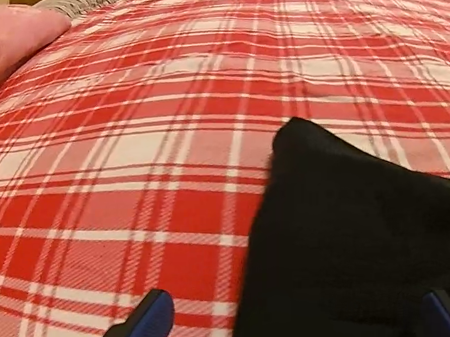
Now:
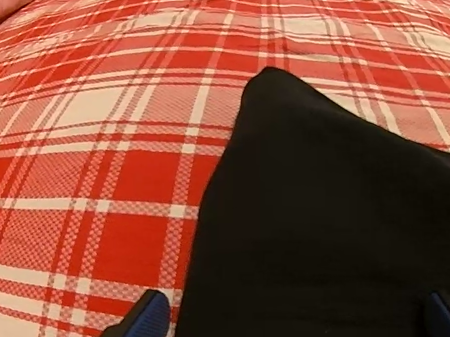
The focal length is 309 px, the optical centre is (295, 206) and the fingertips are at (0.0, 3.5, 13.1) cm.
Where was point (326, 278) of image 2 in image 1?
[352, 289]
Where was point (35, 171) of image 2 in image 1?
[91, 206]
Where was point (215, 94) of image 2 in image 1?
[247, 139]
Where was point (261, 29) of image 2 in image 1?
[281, 73]
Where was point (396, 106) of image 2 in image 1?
[406, 140]
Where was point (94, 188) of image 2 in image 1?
[151, 222]
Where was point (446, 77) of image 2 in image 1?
out of view
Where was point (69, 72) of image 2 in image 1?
[108, 116]
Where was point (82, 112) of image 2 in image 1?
[128, 155]
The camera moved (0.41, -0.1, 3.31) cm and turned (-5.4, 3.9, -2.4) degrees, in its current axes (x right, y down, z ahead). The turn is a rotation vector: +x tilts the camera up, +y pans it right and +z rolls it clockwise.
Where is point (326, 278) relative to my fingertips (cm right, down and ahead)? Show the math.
Same point in image 1: (352, 289)
Lens distortion: small
Without the rotation = (352, 289) rotated by (5.4, -3.9, 2.4) degrees = (327, 260)
Parallax in y = 260 − 278 = -18 px
Pixels from centre = 260 − 206 = 54 px
Depth = (focal length × move down − pixels from centre × move ahead) / parallax = (309 × (-0.1) − 54 × 3.31) / (-18) = (-30.9 − 178.74) / (-18) = -209.64 / (-18) = 11.6 cm
Right of the camera = (x − centre x) × depth / focal length = (326 − 295) × 11.6 / 309 = 1.2 cm
Down from the camera = (y − centre y) × depth / focal length = (278 − 206) × 11.6 / 309 = 2.7 cm
Offset = (right, down, depth) − fingertips = (1.2, 2.7, 11.6) − (0.0, 3.5, 13.1) = (1.2, -0.8, -1.5) cm
Is that point where the fingertips would close? maybe
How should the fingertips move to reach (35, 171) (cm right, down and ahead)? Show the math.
Same point in image 1: (91, 206)
Lens distortion: too large to triangulate
Depth by eye ≈ 13.9 cm
Right of the camera ≈ -16.0 cm
Down from the camera ≈ -2.2 cm
Offset = (right, down, depth) − fingertips = (-16.0, -2.2, 13.9) − (0.0, 3.5, 13.1) = (-16.0, -5.7, 0.8) cm
Is that point where the fingertips would close? no
